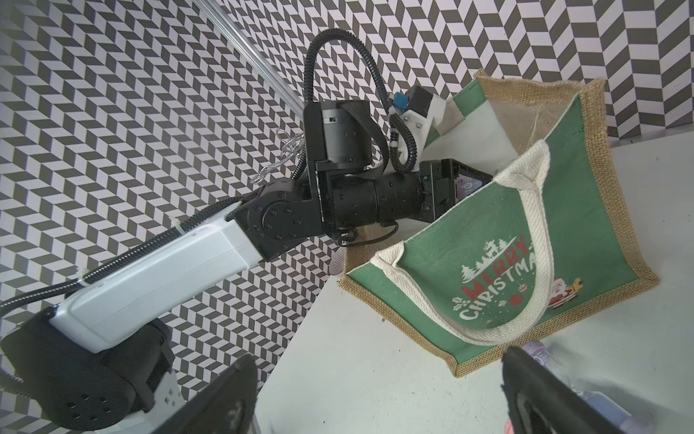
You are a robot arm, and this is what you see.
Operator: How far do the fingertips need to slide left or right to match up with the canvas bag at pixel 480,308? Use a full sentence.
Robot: The lateral offset of the canvas bag at pixel 480,308 from the gripper fingertips is 12.1 cm to the right.
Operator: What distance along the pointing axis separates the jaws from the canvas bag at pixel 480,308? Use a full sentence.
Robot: In the pointing direction, the distance still to close between the jaws and the canvas bag at pixel 480,308 is 13.2 cm.
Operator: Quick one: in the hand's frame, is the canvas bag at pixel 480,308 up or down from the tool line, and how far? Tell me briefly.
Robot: You'd move 9.9 cm down.
